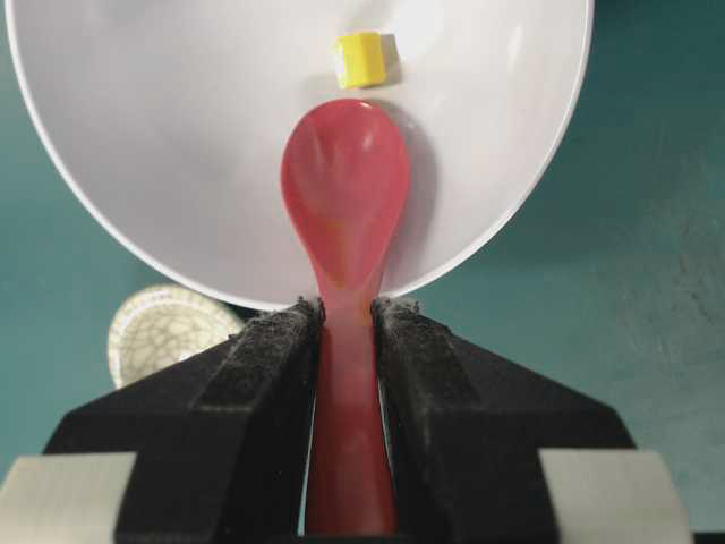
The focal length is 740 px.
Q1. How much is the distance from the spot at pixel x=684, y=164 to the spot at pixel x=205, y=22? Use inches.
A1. 6.2 in.

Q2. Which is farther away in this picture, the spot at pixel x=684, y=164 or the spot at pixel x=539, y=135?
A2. The spot at pixel x=684, y=164.

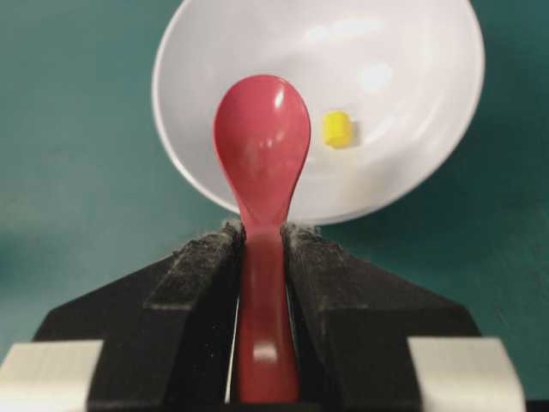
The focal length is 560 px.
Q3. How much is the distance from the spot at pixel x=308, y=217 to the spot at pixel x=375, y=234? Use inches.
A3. 2.7 in.

